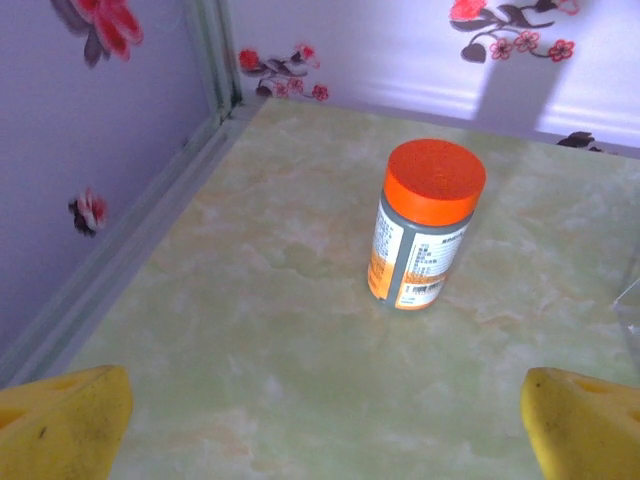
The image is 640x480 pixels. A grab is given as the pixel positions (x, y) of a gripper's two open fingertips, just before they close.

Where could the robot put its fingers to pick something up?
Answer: [[364, 194], [490, 224]]

